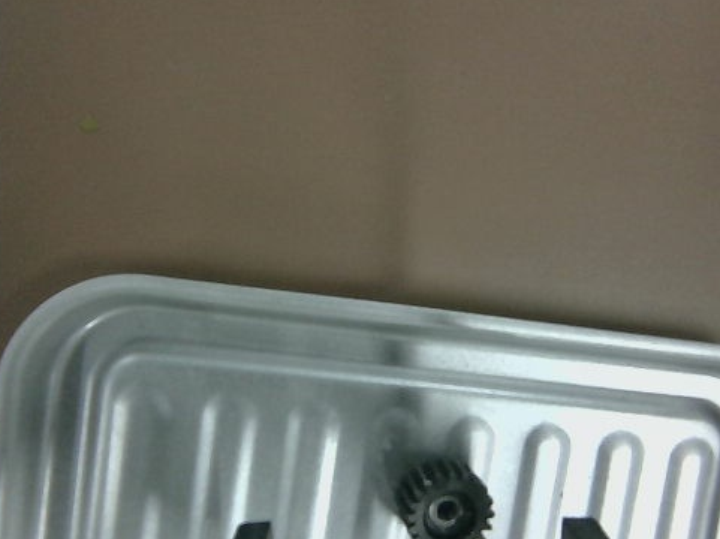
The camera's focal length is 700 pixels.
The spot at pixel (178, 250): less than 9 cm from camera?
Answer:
No.
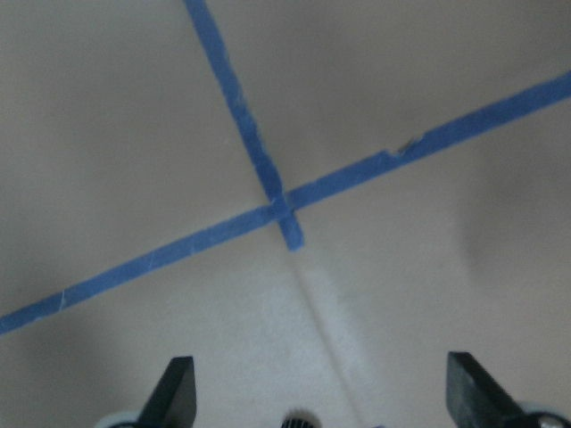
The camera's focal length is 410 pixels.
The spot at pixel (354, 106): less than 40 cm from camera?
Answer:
Yes.
